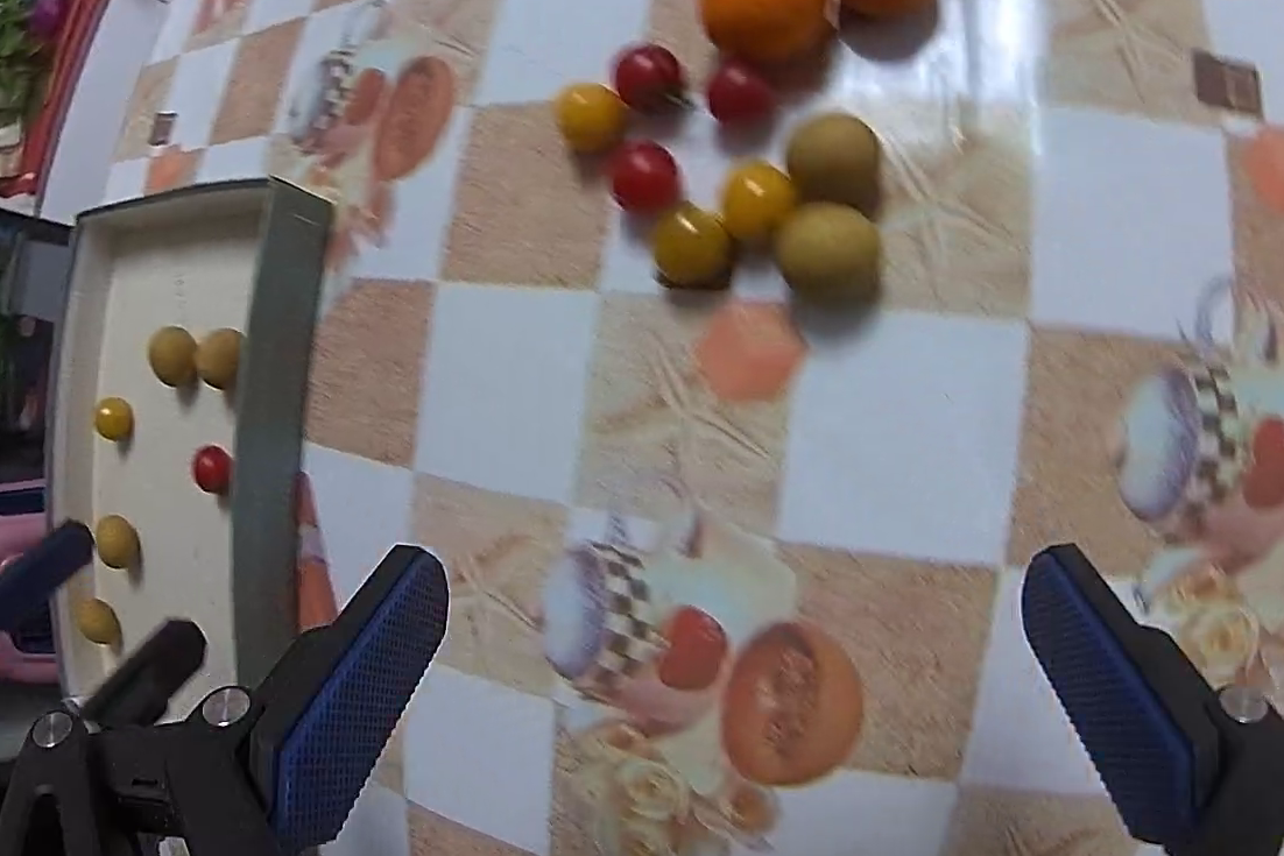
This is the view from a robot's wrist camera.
the pale brown-green round fruit at [824, 245] how wide
(in mm)
27 millimetres
For this photo, is the small yellow tomato at [760, 197] or the tan round fruit at [170, 349] closer to the camera?
the small yellow tomato
